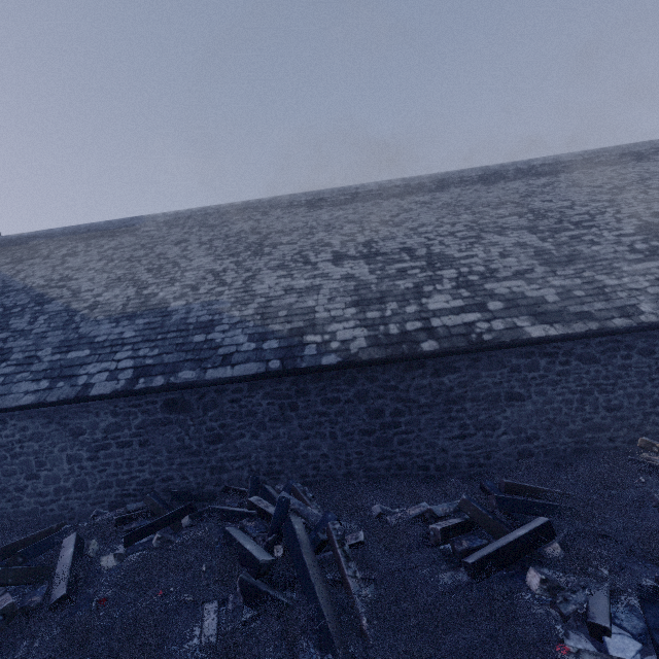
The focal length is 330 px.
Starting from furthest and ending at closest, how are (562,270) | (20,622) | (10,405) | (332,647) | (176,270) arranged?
(176,270)
(562,270)
(10,405)
(20,622)
(332,647)

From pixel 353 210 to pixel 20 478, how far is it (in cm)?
1174

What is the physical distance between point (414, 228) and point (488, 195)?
359 centimetres

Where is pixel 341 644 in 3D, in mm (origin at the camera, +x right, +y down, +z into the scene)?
(124, 3282, 3438)

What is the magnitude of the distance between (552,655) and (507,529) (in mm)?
1536

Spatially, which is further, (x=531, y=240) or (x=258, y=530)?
(x=531, y=240)

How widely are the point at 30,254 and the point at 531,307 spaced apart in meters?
16.3

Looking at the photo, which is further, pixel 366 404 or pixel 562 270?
pixel 562 270

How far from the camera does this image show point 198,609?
13.6ft

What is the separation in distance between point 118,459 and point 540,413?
8.88m

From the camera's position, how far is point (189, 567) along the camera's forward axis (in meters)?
5.04

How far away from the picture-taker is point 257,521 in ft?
18.9

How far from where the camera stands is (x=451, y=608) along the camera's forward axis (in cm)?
363

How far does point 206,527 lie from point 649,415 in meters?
8.85

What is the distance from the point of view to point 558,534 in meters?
4.49

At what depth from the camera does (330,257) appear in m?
9.60

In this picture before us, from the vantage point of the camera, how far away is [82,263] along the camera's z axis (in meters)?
11.1

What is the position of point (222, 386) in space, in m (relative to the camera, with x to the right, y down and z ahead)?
(-2.26, 1.21, 6.98)

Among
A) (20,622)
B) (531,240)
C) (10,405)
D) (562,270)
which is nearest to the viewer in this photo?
(20,622)

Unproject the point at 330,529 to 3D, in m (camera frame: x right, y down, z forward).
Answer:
(0.01, 2.92, 4.80)

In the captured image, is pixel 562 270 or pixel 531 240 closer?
pixel 562 270

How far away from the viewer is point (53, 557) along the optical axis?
5504 millimetres

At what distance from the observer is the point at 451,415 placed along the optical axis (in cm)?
679
